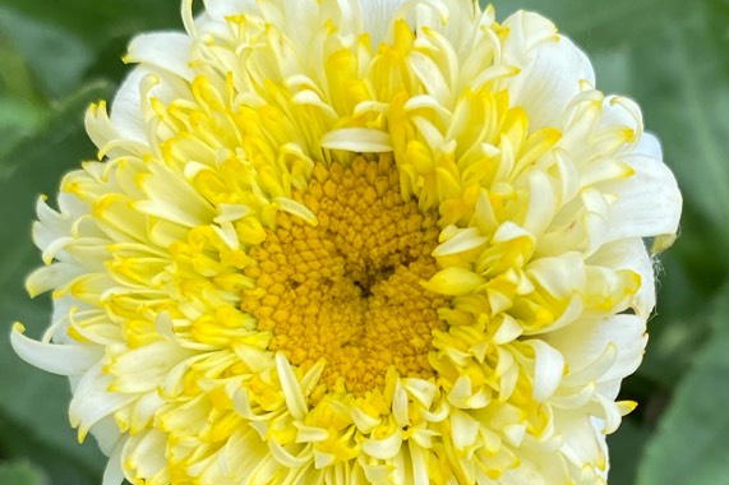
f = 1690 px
Could you tell me the width of the yellow flower center @ (350, 278)? I need it in cm.
Answer:
2.1 centimetres.
I'd like to know the width of the white petal @ (543, 69). I need it in cm.
Answer:
0.8 centimetres.
How much distance separates the camera from the yellow flower center @ (350, 278)? I need it in cm.
Answer:
18.8 centimetres.
Please compute the straight-line distance between the white petal @ (543, 69) and the yellow flower center @ (350, 278). I need it in cm.
Answer:
3.4 centimetres.
